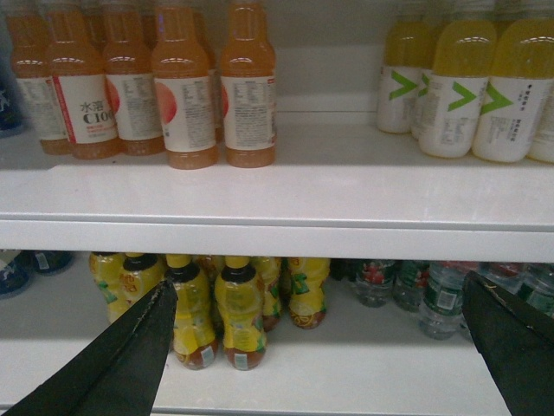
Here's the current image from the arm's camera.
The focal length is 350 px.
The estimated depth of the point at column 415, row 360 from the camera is 538 mm.
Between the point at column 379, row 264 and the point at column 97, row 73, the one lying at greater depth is the point at column 379, row 264.
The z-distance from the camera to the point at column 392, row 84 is 516 mm.
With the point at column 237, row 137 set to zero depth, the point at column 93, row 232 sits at -85 mm.
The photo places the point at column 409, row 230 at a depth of 308 mm.
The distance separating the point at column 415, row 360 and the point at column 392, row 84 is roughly 424 mm.
